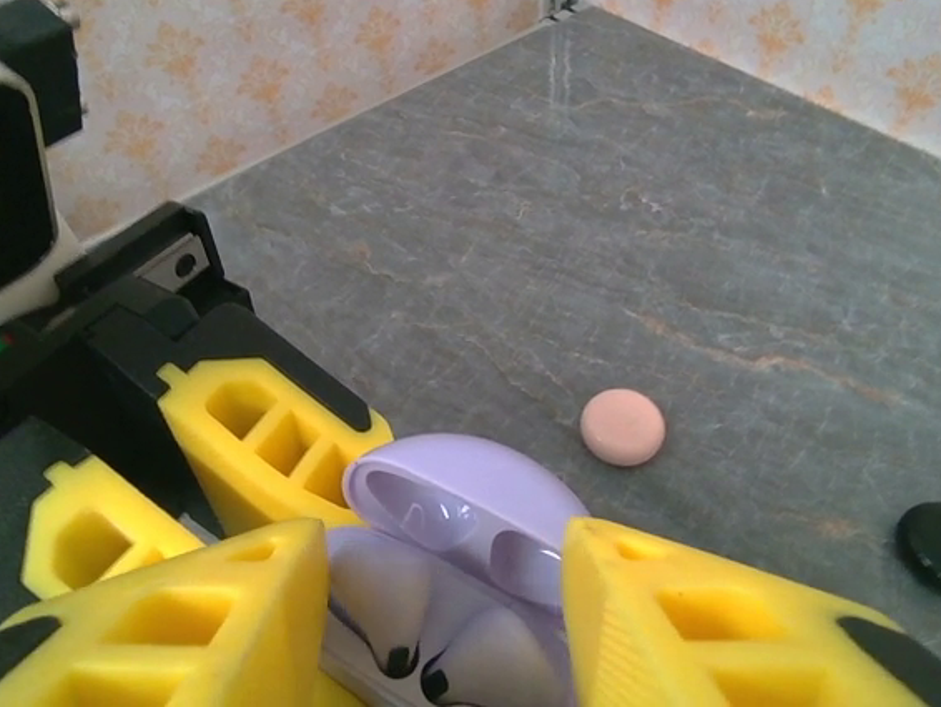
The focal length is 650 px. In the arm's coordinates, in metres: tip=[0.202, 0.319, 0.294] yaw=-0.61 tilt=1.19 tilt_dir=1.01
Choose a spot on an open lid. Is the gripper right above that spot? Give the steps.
Open lid: at (463, 489)
Where the gripper would land: (454, 574)
Error right in the image ≈ 0.002 m
Error up in the image ≈ 0.008 m
Image right, in the arm's axes = (cos(yaw), sin(yaw)) = (cos(-0.61), sin(-0.61)) = (0.820, -0.573)
Image up, in the arm's axes = (-sin(yaw), cos(yaw)) = (0.573, 0.820)
Move = error right × image right + error up × image up = 0.002 × (0.820, -0.573) + 0.008 × (0.573, 0.820) = (0.006, 0.005) m
Goal = tip + move = (0.202, 0.319) + (0.006, 0.005) = (0.208, 0.324) m
Length of the move = √(0.006² + 0.005²) = 0.008 m
Lined up (within 0.02 m)? 0.008 < 0.02, so yes
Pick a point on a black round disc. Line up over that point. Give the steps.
Black round disc: at (940, 544)
Where the gripper would land: (454, 574)
Error right in the image ≈ 0.223 m
Error up in the image ≈ 0.093 m
Image right, in the arm's axes = (cos(yaw), sin(yaw)) = (cos(-0.61), sin(-0.61)) = (0.820, -0.573)
Image up, in the arm's axes = (-sin(yaw), cos(yaw)) = (0.573, 0.820)
Move = error right × image right + error up × image up = 0.223 × (0.820, -0.573) + 0.093 × (0.573, 0.820) = (0.236, -0.052) m
Goal = tip + move = (0.202, 0.319) + (0.236, -0.052) = (0.438, 0.267) m
Length of the move = √(0.236² + (-0.052)²) = 0.242 m
Lined up already (within 0.02 m)? 0.242 ≥ 0.02, so no
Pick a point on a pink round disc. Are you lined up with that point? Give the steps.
Pink round disc: at (624, 426)
Where the gripper would land: (454, 574)
Error right in the image ≈ 0.078 m
Error up in the image ≈ 0.169 m
Image right, in the arm's axes = (cos(yaw), sin(yaw)) = (cos(-0.61), sin(-0.61)) = (0.820, -0.573)
Image up, in the arm's axes = (-sin(yaw), cos(yaw)) = (0.573, 0.820)
Move = error right × image right + error up × image up = 0.078 × (0.820, -0.573) + 0.169 × (0.573, 0.820) = (0.161, 0.094) m
Goal = tip + move = (0.202, 0.319) + (0.161, 0.094) = (0.363, 0.413) m
Length of the move = √(0.161² + 0.094²) = 0.186 m
Lined up (within 0.02 m)? 0.186 ≥ 0.02, so no
